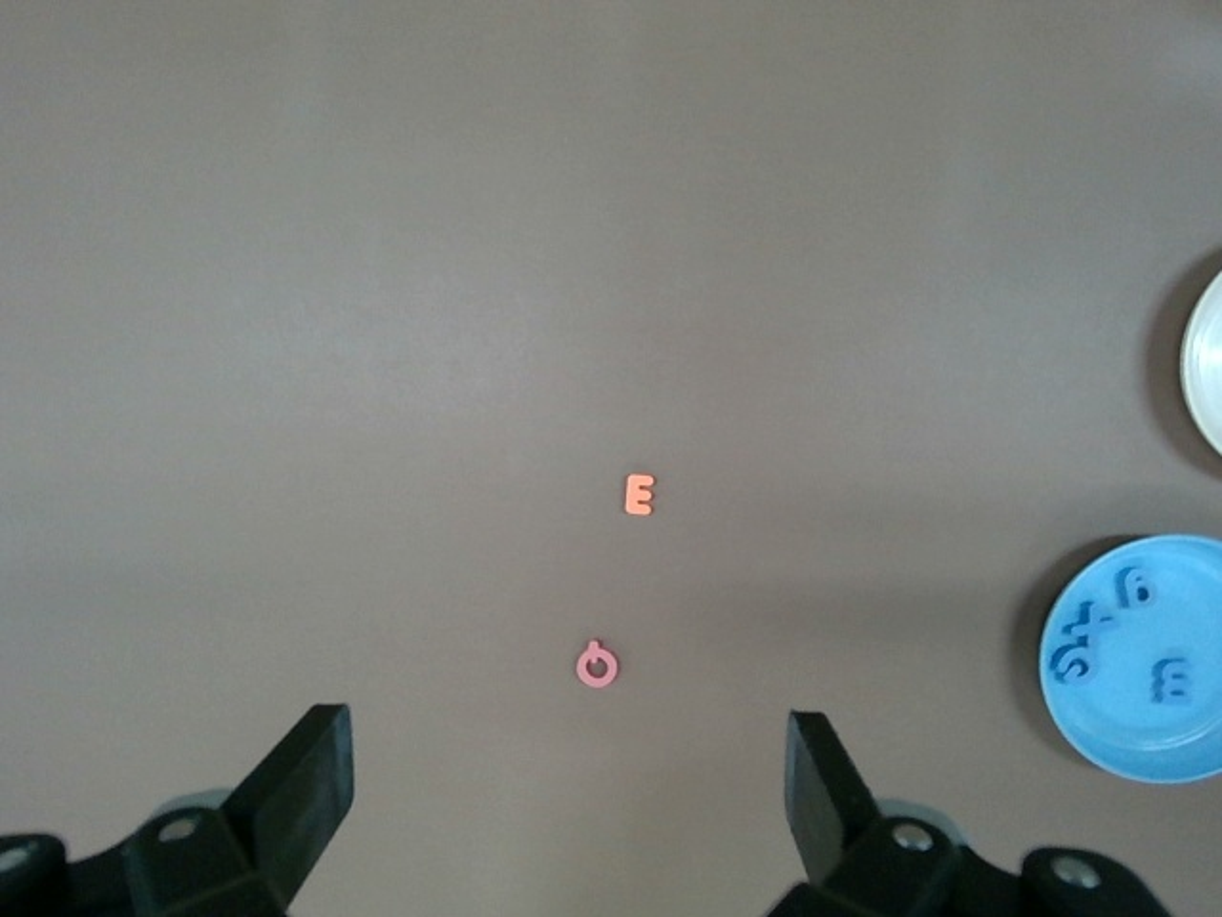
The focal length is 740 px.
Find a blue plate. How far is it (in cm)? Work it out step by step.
Position in the image: (1146, 749)
Edge pixels: (1130, 543), (1130, 778)
Size in the image = 778 - 543 = 235 px
Physical size ~ 18.8 cm
Distance from the camera = focal length * physical size / size in the image = 740 * 18.8 / 235 = 59.2 cm
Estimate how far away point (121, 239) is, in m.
0.61
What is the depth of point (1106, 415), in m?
0.59
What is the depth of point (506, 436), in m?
0.61
